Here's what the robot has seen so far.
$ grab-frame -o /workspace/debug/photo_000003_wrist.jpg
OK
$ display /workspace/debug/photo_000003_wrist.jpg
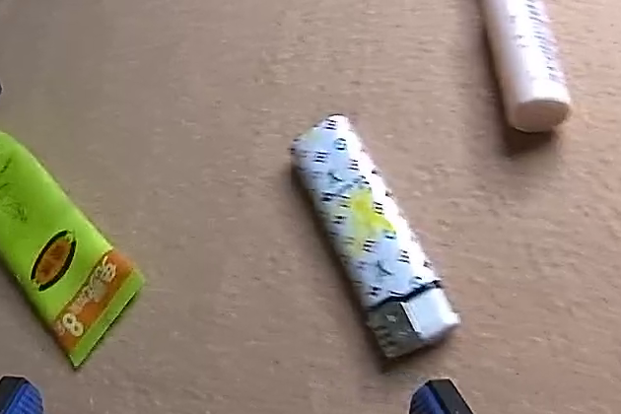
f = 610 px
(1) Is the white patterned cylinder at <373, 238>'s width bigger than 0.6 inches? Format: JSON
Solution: {"value": true}
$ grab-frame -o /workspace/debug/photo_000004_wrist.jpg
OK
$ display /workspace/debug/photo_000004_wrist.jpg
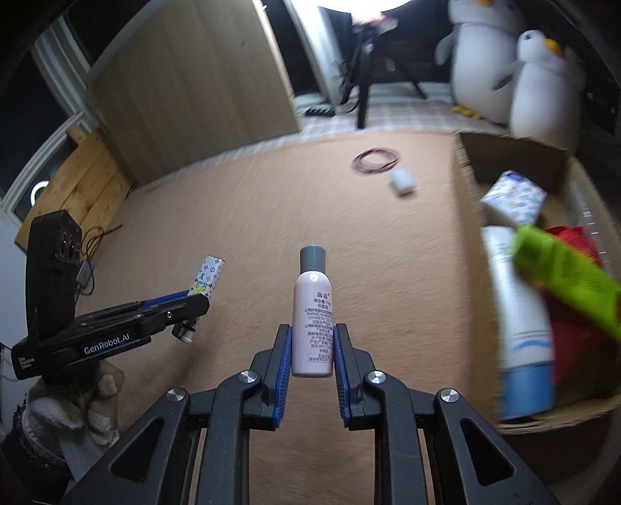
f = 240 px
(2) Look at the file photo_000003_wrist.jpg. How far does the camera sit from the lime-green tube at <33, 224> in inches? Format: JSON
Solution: {"value_in": 10.1}
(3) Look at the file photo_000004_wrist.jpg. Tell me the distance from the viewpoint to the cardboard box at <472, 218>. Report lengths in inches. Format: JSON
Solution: {"value_in": 5.9}
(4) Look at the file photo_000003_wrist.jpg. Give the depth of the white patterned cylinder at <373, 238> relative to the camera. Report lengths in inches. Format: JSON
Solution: {"value_in": 7.2}
